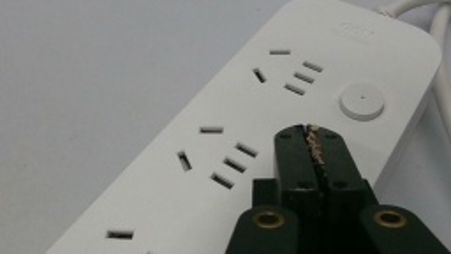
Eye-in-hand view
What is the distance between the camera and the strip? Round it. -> Around 0.11 metres
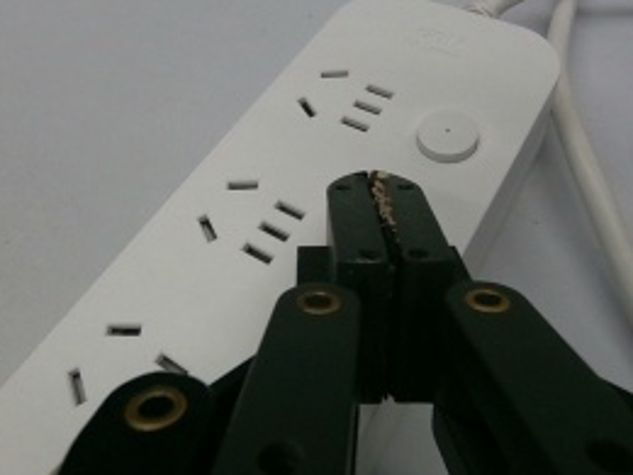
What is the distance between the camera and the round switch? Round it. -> Around 0.13 metres
